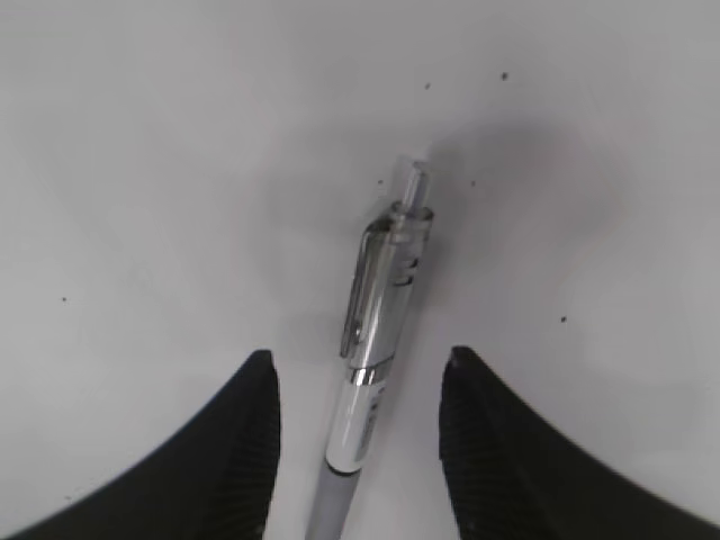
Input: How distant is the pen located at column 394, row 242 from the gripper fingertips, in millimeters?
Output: 31 millimeters.
